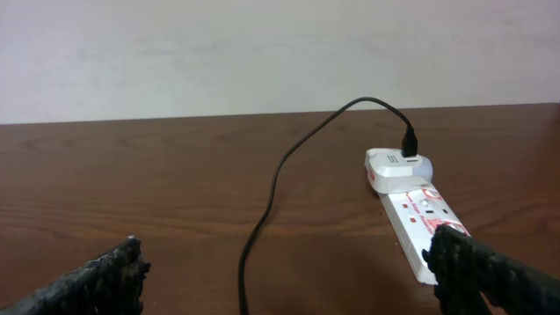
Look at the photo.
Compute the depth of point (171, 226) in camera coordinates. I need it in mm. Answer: 347 mm
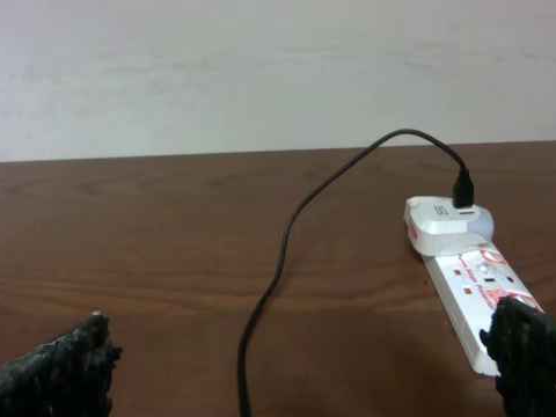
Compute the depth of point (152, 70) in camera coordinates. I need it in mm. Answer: 570 mm
